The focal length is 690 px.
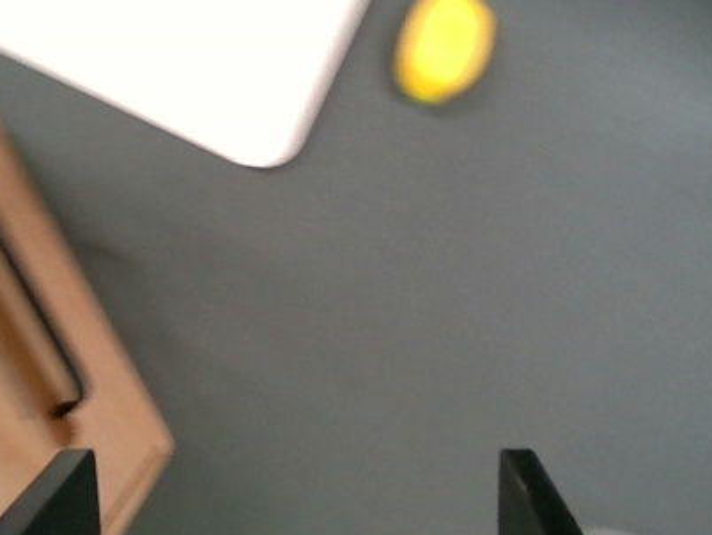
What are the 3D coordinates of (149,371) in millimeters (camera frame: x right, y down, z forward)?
(-184, 92, 609)

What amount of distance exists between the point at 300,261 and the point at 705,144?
0.33 m

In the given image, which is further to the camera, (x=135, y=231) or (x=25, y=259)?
(x=135, y=231)

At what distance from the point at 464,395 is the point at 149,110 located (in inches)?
14.05

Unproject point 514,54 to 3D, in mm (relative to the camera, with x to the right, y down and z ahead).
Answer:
(122, -165, 520)

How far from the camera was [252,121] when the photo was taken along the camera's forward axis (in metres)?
0.54

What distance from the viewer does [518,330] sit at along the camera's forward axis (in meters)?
0.58

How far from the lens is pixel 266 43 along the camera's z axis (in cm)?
52.7

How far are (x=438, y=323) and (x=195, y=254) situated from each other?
213mm

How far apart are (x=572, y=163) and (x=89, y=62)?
397 millimetres

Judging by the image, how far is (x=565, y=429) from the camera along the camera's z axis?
0.60m

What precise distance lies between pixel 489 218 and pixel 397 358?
0.14m

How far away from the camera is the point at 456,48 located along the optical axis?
48.7cm

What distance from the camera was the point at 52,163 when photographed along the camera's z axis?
22.21 inches

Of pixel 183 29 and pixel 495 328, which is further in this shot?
pixel 495 328

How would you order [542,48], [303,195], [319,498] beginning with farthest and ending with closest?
[319,498]
[303,195]
[542,48]

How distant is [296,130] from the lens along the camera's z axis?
543 mm

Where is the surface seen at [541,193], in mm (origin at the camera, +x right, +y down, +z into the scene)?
(147, -59, 547)

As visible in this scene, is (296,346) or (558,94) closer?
(558,94)

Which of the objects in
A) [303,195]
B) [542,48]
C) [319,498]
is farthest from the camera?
[319,498]

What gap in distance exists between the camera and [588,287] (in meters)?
0.56

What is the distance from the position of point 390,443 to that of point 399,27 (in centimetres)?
35.3

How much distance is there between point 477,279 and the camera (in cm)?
56.8
